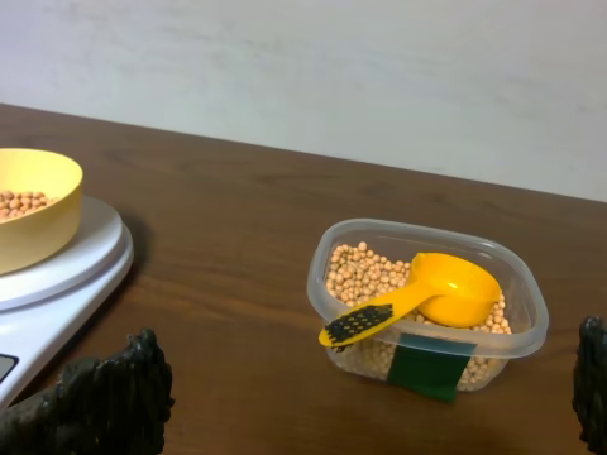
Should you shift left or right to be lined up with the container seen at (x=396, y=240)?
right
Should you shift left or right to be lined up with the yellow scoop seen at (x=455, y=288)?
right
Should you shift left or right to be lined up with the yellow bowl seen at (x=5, y=245)?
left
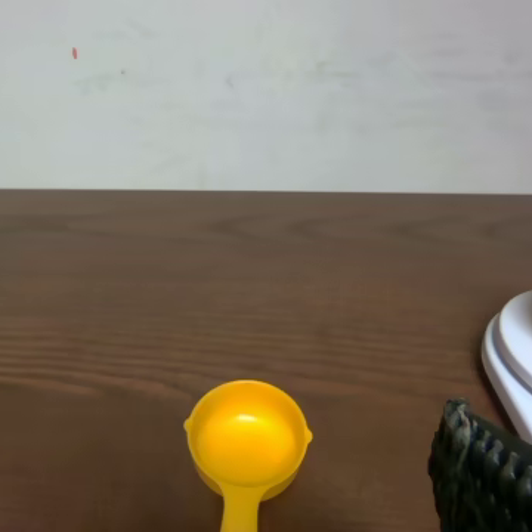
Should you shift left or right to be lined up with the yellow scoop seen at (x=244, y=426)?
right
